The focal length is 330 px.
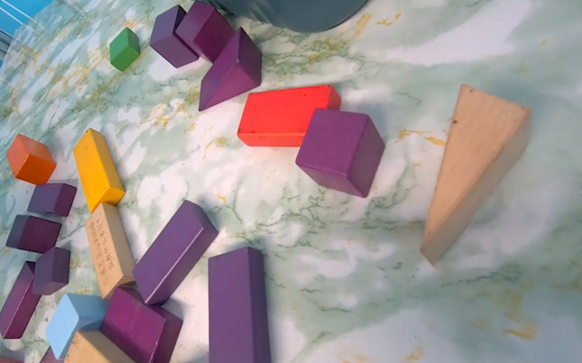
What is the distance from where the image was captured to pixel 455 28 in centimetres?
18.2

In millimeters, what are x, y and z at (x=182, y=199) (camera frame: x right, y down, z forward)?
(-78, 13, 232)

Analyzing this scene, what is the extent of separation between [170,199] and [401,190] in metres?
0.160

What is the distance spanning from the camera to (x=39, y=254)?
29.7 centimetres

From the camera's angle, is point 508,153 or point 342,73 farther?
point 342,73

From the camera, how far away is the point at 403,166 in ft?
0.548

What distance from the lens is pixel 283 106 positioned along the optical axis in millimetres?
197

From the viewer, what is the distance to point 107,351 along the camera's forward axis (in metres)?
0.183

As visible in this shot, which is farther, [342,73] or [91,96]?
[91,96]

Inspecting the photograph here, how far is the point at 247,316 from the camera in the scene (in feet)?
0.524

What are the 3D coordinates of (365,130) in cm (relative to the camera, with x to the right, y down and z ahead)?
(3.3, -2.1, 15.2)

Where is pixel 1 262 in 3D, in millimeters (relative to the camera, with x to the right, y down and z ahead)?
(-313, 82, 330)

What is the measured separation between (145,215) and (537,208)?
0.235 metres

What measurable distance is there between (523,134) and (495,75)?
0.046m

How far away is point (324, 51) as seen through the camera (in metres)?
0.218

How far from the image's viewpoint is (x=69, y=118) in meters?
0.367

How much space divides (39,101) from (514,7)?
51.5cm

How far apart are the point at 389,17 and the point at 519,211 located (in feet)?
0.409

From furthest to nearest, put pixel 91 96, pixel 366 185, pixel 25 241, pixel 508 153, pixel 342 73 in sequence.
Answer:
pixel 91 96 > pixel 25 241 > pixel 342 73 > pixel 366 185 > pixel 508 153

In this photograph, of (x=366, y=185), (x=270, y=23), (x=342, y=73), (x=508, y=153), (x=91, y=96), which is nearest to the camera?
(x=508, y=153)

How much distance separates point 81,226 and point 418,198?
0.277m

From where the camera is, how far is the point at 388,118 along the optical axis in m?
0.180

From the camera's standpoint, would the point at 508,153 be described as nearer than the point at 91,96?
Yes
